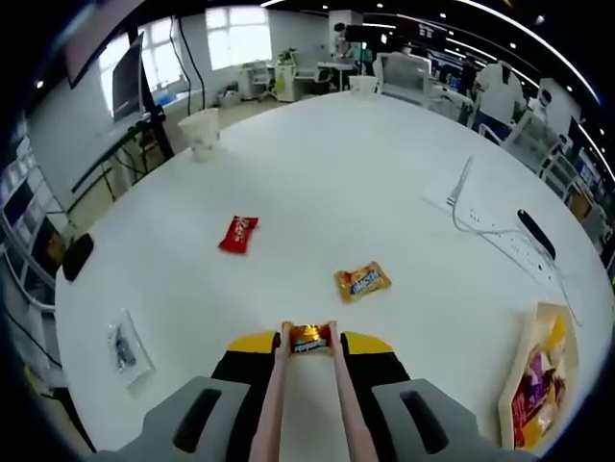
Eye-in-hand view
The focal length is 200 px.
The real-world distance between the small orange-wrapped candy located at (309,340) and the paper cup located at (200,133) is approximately 335mm.
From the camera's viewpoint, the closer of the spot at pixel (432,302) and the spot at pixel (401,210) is the spot at pixel (432,302).
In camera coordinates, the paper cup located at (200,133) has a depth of 269mm.
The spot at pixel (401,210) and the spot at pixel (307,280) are 138mm apart.
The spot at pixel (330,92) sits 3127mm from the camera.
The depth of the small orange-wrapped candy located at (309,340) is 123mm.
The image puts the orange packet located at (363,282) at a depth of 159mm.
